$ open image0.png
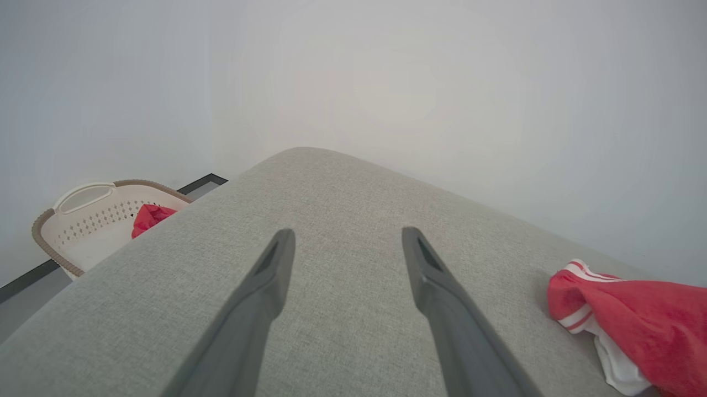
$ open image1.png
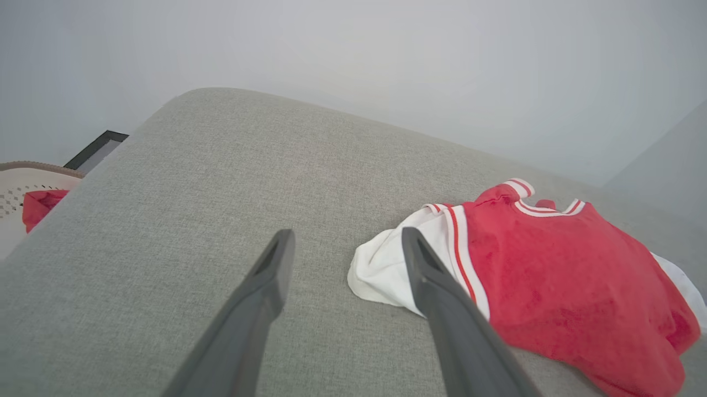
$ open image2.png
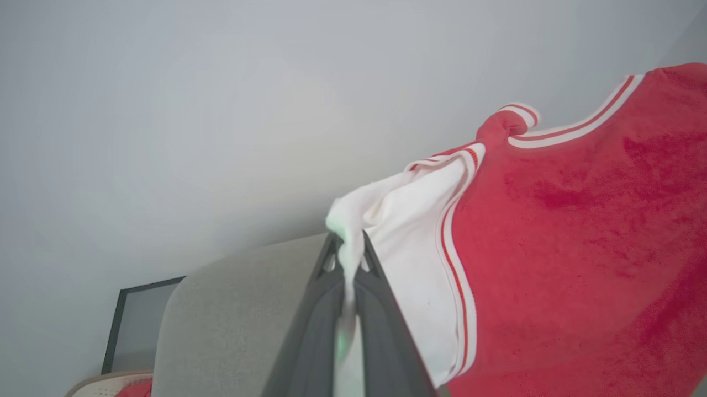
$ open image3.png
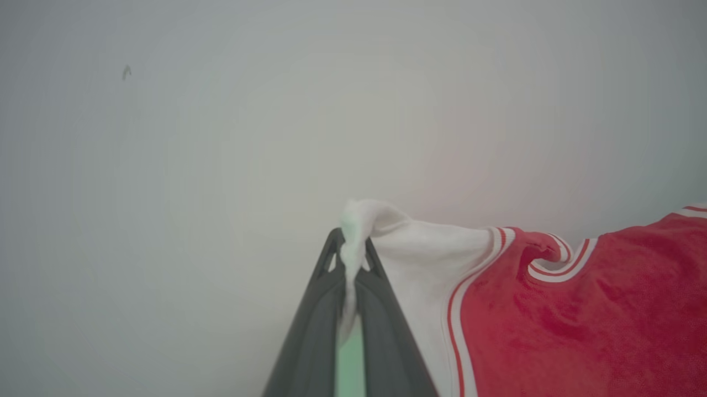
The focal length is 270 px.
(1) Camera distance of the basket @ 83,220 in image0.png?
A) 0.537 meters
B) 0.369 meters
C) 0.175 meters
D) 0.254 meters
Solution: A
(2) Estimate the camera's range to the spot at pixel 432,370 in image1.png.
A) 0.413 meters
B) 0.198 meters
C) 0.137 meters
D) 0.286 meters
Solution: B
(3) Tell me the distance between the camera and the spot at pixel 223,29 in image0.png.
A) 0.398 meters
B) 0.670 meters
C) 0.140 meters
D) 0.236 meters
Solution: B
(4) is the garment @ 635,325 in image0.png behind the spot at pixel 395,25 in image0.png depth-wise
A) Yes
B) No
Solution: B
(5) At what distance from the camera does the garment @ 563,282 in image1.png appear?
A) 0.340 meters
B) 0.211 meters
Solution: B
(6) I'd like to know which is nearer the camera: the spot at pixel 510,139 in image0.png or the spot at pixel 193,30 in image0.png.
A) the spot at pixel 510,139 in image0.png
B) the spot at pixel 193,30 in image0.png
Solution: A
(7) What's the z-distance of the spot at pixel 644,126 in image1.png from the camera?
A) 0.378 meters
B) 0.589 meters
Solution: B
